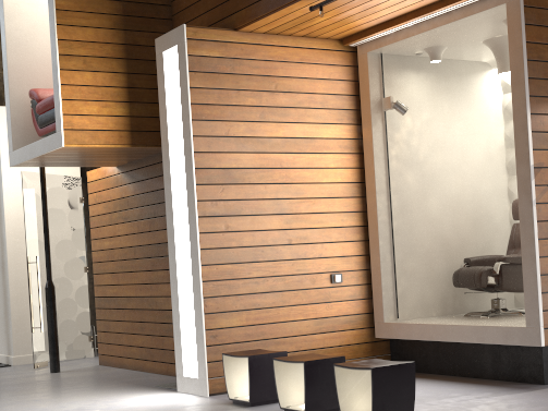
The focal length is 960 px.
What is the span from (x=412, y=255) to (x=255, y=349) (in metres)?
2.05

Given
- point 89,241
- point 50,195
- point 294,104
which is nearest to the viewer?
point 294,104

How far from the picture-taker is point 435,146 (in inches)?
362

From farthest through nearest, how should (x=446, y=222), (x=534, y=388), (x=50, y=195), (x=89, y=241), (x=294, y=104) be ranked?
1. (x=89, y=241)
2. (x=50, y=195)
3. (x=446, y=222)
4. (x=294, y=104)
5. (x=534, y=388)

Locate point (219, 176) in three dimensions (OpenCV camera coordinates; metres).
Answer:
(-0.46, -0.24, 8.13)

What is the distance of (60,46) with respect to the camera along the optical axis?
8739mm

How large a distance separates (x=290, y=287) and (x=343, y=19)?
7.62 feet

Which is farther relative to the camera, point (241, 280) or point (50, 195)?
point (50, 195)

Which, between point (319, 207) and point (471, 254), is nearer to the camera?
point (319, 207)

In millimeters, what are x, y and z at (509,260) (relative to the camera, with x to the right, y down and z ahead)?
(2052, 476, 8380)

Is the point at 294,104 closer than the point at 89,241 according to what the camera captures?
Yes

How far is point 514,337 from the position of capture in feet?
24.1

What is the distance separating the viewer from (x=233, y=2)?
835 cm

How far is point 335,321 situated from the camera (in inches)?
340

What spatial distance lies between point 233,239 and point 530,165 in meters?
2.51

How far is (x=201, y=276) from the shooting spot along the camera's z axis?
796 cm

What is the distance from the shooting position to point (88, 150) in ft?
29.8

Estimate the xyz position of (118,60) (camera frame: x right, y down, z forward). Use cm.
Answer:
(-144, -133, 902)

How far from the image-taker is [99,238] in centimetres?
1109

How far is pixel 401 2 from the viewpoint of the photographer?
7.75 meters

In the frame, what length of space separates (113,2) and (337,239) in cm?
300

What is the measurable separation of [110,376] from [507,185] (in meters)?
4.49

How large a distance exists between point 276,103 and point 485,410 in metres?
3.40
